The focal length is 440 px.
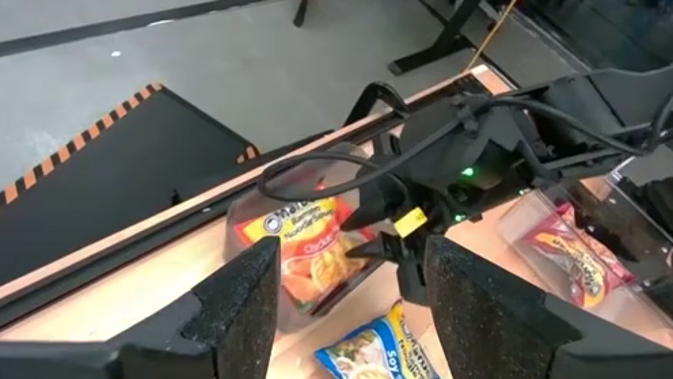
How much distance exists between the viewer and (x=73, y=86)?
1.434 m

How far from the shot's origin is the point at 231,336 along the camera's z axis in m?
0.065

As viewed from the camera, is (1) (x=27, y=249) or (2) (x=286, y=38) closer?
(1) (x=27, y=249)

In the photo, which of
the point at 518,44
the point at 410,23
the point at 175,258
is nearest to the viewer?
the point at 175,258

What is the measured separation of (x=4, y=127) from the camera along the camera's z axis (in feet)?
4.138

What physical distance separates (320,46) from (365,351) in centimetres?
188.4

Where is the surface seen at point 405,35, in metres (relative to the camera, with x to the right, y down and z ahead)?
(0.379, -0.857, 2.449)

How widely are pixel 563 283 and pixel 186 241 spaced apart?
0.504m

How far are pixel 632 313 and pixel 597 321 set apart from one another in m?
0.715

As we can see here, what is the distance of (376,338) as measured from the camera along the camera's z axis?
17.54 inches

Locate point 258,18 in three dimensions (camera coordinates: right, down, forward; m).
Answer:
(-0.374, -0.816, 2.049)

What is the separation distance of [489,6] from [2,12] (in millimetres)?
2653

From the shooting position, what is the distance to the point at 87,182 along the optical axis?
4.137 feet

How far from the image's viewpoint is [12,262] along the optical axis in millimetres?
1067

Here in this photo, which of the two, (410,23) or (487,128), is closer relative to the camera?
(487,128)

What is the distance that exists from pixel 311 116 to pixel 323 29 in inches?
25.15

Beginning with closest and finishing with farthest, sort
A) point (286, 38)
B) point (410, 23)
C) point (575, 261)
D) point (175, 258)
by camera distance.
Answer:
point (175, 258) → point (575, 261) → point (286, 38) → point (410, 23)

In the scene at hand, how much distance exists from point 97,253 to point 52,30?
5.020 feet

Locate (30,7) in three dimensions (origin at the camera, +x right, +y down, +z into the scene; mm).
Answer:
(-1144, -680, 1541)

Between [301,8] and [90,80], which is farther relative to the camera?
[301,8]

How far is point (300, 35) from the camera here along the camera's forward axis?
2101 mm

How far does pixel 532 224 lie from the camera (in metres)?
0.626

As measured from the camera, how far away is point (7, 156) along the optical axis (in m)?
1.218
